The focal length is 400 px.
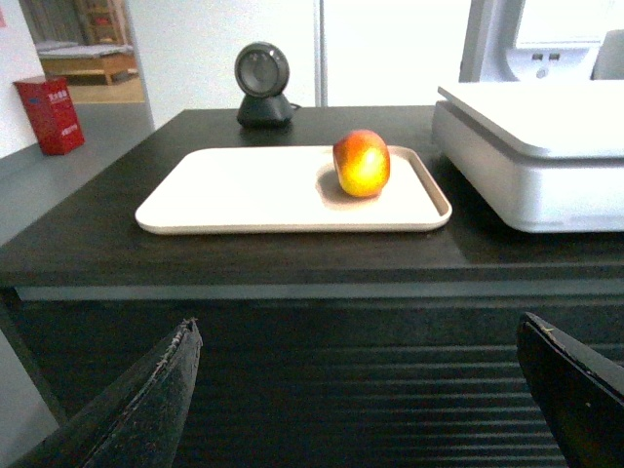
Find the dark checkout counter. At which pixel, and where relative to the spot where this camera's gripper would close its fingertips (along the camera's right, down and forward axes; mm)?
(292, 253), offset (-33, -12, 235)

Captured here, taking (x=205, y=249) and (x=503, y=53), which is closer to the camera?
(x=205, y=249)

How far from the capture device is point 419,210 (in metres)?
0.39

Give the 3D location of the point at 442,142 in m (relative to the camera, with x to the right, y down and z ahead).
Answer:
(0.155, -0.127, 0.500)

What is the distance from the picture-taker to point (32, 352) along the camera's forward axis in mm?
366

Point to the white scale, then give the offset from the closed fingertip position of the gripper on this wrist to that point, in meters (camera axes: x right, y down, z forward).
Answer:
(531, 156), offset (0.153, -0.088, 0.200)

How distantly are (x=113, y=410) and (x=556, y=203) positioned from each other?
0.34 metres

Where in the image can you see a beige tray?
(244,190)

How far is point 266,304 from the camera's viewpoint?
33.6 centimetres

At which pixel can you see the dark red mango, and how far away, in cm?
[362, 164], 39.4 cm

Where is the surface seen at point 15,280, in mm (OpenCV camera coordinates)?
(-259, 33, 329)

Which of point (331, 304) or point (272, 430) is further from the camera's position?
point (272, 430)

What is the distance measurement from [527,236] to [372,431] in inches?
10.23

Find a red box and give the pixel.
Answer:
[50, 113]

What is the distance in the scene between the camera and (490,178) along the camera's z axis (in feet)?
1.18

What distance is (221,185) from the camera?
1.507ft

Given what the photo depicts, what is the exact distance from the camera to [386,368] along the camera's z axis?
36.1 cm

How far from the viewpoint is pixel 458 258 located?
321mm

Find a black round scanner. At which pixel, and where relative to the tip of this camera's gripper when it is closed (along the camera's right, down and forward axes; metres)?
[263, 83], offset (-0.106, -0.293, 0.566)

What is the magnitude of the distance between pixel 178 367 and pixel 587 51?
699 mm

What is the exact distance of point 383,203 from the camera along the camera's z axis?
40.8cm

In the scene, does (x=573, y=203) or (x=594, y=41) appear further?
(x=594, y=41)

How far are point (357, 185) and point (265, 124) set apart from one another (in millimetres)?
354
